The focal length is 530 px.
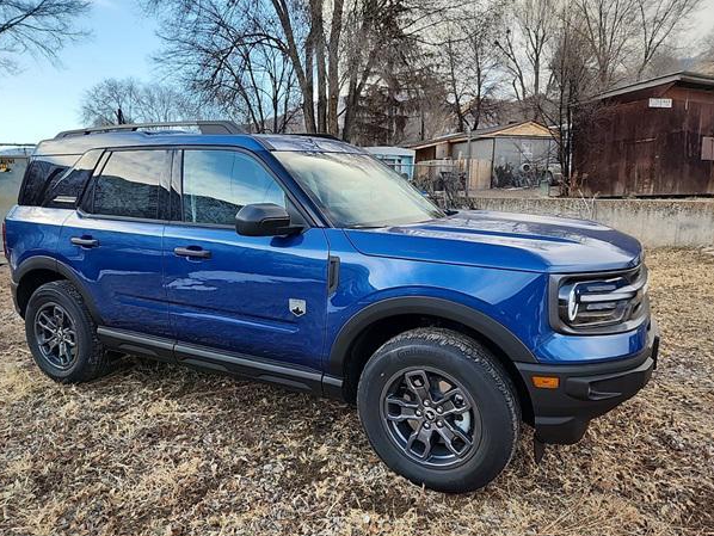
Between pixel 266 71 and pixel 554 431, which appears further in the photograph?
pixel 266 71

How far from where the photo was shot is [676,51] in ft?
140

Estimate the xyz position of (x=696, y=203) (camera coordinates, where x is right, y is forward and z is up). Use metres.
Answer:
(5.91, 9.31, 1.12)

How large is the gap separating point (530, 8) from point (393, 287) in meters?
46.6

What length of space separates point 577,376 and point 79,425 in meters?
2.85

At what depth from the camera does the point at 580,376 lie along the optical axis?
2197 mm

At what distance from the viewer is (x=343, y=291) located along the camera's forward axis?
8.60 feet

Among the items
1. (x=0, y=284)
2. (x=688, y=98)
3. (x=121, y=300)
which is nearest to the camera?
(x=121, y=300)

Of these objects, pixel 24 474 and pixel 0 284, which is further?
pixel 0 284

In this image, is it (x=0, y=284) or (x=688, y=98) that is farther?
(x=688, y=98)

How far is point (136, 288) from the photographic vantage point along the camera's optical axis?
3.34 metres

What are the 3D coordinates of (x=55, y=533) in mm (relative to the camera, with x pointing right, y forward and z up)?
(-1312, 2290, -1153)

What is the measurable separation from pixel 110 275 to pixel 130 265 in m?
0.23

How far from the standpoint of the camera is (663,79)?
42.9ft

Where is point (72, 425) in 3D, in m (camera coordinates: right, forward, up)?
(-1.74, 3.22, -0.97)

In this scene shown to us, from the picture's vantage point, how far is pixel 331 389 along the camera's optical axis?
2761 millimetres

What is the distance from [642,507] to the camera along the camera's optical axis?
2.41 meters

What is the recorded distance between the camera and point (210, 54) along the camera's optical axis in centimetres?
1788

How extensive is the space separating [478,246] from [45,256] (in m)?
3.08

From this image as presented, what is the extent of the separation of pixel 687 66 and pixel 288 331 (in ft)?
159

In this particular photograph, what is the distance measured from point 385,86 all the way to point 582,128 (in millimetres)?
7379

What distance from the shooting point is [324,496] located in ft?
8.31

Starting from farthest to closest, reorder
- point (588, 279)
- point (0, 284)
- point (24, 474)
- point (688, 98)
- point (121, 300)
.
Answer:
point (688, 98) > point (0, 284) > point (121, 300) > point (24, 474) > point (588, 279)
